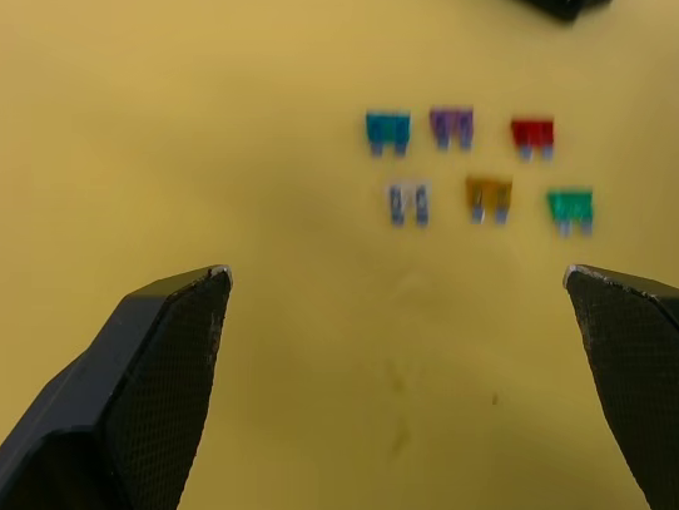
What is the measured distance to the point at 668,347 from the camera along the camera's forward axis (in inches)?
2.72

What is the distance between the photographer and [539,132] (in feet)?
0.67

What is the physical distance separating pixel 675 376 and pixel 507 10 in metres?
0.21

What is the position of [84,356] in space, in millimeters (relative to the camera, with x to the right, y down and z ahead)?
(-33, 13, 64)

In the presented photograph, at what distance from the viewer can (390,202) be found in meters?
0.19

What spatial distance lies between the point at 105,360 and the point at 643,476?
0.08m

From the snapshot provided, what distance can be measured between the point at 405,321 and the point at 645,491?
98mm

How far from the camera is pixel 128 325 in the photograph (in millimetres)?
69

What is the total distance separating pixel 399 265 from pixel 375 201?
1.09 inches

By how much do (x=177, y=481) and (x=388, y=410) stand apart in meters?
0.09

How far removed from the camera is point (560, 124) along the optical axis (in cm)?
20.7

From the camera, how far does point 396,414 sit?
15.0cm

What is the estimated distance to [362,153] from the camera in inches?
7.77

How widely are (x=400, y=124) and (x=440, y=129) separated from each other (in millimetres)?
17

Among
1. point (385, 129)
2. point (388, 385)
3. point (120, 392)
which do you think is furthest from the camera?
point (385, 129)

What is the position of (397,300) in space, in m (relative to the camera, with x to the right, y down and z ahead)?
(0.020, 0.015, 0.172)

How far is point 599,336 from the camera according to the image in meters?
0.09

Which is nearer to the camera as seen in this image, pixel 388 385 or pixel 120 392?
pixel 120 392

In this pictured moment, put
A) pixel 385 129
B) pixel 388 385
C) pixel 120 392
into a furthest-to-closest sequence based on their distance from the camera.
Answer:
pixel 385 129 > pixel 388 385 > pixel 120 392

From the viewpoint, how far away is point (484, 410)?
0.480ft

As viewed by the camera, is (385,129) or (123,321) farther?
(385,129)

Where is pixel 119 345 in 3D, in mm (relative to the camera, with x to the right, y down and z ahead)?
(-29, 12, 66)

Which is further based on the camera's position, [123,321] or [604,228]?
[604,228]
